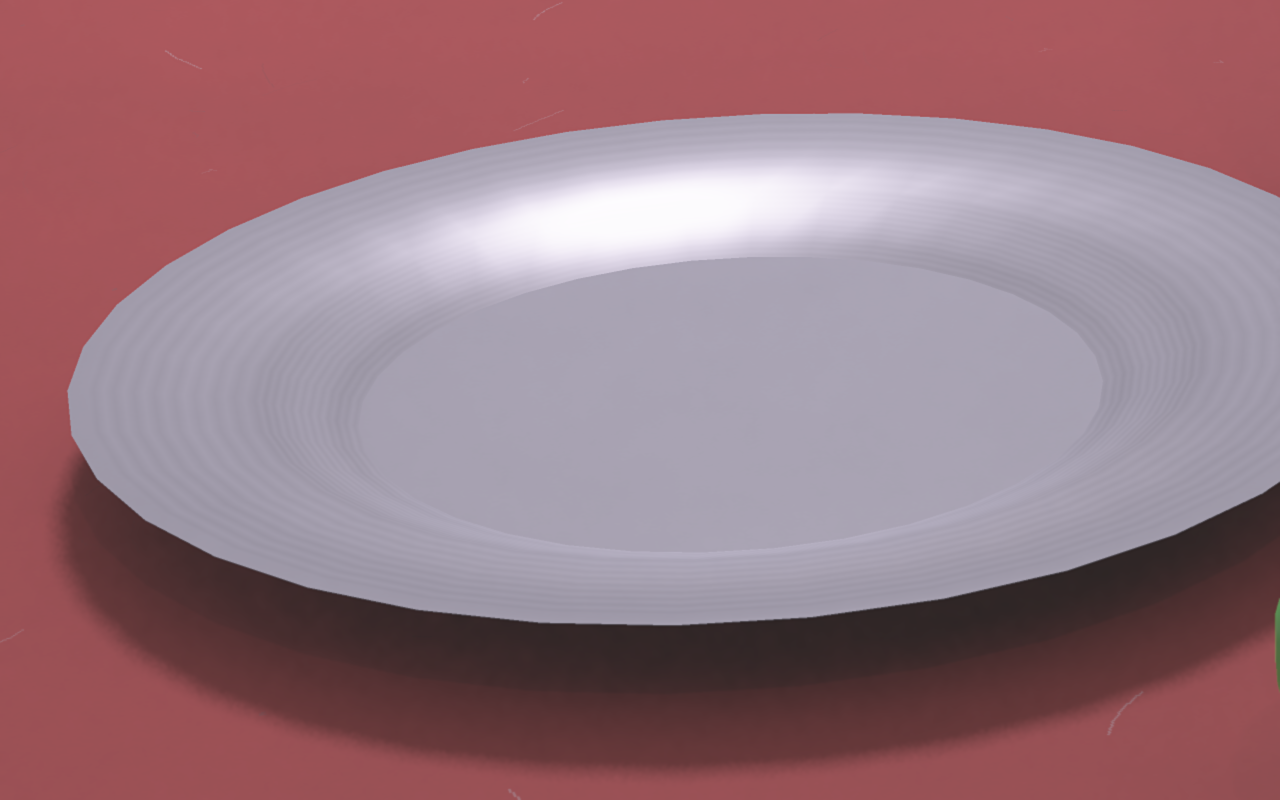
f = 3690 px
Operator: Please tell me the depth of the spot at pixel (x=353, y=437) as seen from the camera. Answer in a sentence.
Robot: I'd estimate 0.558 metres.
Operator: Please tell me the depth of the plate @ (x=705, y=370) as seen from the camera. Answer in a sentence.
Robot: I'd estimate 0.574 metres.
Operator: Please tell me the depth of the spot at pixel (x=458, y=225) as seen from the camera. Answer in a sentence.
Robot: I'd estimate 0.622 metres.
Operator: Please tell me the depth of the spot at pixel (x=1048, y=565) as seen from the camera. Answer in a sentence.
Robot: I'd estimate 0.479 metres.
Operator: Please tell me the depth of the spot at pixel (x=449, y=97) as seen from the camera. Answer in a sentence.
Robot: I'd estimate 0.719 metres.
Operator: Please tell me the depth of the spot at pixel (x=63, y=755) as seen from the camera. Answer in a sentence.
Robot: I'd estimate 0.480 metres.
